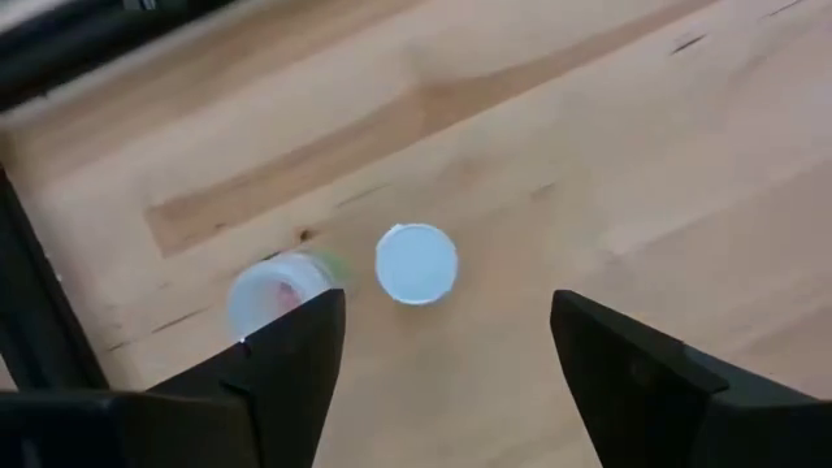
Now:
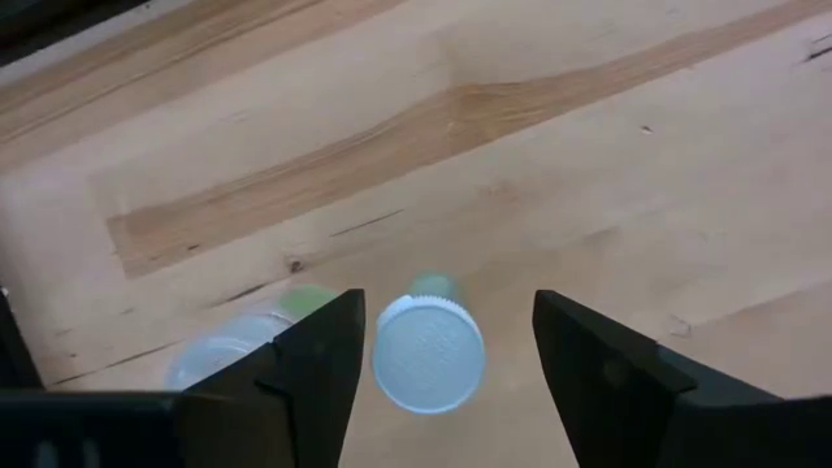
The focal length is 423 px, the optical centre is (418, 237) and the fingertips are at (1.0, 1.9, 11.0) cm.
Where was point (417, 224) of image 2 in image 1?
[400, 193]
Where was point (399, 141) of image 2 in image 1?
[380, 129]
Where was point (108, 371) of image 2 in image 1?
[151, 337]
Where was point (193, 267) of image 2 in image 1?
[219, 243]
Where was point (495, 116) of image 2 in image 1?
[454, 105]
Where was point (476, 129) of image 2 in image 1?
[439, 117]
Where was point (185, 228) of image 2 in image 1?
[212, 210]
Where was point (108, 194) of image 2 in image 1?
[145, 189]
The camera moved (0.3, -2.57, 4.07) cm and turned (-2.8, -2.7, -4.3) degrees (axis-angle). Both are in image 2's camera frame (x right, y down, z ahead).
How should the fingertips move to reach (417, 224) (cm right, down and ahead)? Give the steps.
Same point in image 1: (400, 193)
Lens distortion: small
Corrected for the turn = (400, 193) rotated by (2.8, 2.7, 4.3) degrees = (424, 172)
Disparity in y = 172 - 224 = -52 px
Pixels from centre = 172 - 237 = -65 px
Depth = (focal length * move down - pixels from centre * move ahead) / disparity = (423 * (-2.57) - (-65) * 4.07) / (-52) = (-1087.11 - (-264.55)) / (-52) = -822.56 / (-52) = 15.8 cm
Right of the camera = (x - centre x) * depth / focal length = (417 - 418) * 15.8 / 423 = 0.0 cm
Down from the camera = (y - centre y) * depth / focal length = (224 - 237) * 15.8 / 423 = -0.5 cm
Offset = (right, down, depth) - fingertips = (0.0, -0.5, 15.8) - (1.0, 1.9, 11.0) = (-1.0, -2.4, 4.8) cm
If I closed now, would that point be between the fingertips? no
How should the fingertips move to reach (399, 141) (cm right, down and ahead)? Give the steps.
Same point in image 1: (380, 129)
Lens distortion: small
Corrected for the turn = (380, 129) rotated by (2.8, 2.7, 4.3) degrees = (409, 105)
Disparity in y = 105 - 141 = -36 px
Pixels from centre = 105 - 237 = -132 px
Depth = (focal length * move down - pixels from centre * move ahead) / disparity = (423 * (-2.57) - (-132) * 4.07) / (-36) = (-1087.11 - (-537.24)) / (-36) = -549.87 / (-36) = 15.3 cm
Right of the camera = (x - centre x) * depth / focal length = (399 - 418) * 15.3 / 423 = -0.7 cm
Down from the camera = (y - centre y) * depth / focal length = (141 - 237) * 15.3 / 423 = -3.5 cm
Offset = (right, down, depth) - fingertips = (-0.7, -3.5, 15.3) - (1.0, 1.9, 11.0) = (-1.7, -5.4, 4.3) cm
If I closed now, would that point be between the fingertips? no
